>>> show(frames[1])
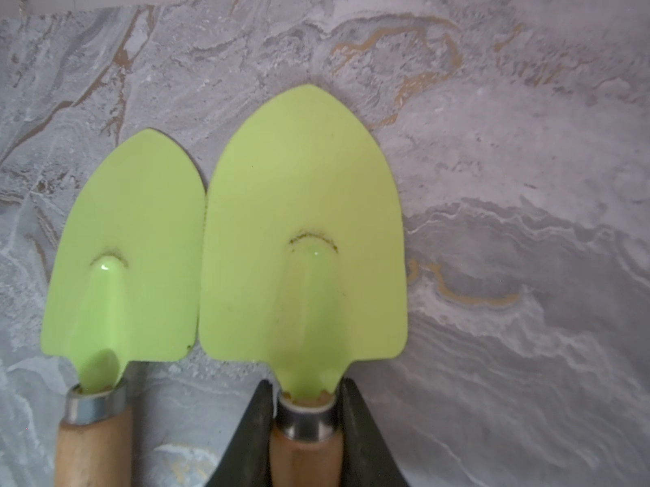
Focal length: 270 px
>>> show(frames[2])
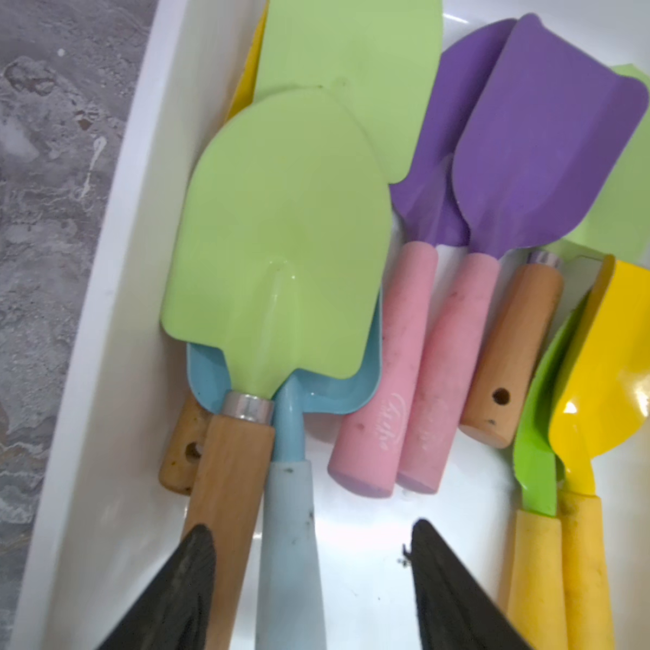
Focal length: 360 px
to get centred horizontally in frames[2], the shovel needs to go left.
